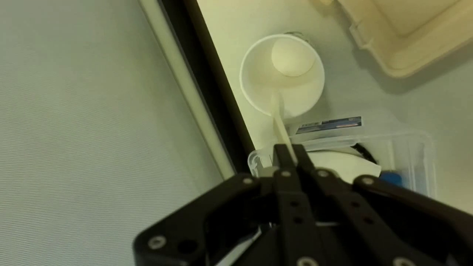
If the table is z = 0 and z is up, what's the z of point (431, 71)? 0 millimeters
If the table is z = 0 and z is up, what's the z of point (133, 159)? 158 millimeters
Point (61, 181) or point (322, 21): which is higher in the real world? point (61, 181)
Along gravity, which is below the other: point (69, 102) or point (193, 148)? point (193, 148)
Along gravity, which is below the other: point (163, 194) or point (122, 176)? point (163, 194)
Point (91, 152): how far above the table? 198 millimeters
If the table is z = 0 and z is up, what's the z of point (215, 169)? 19 millimeters
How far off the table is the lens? 390 millimeters
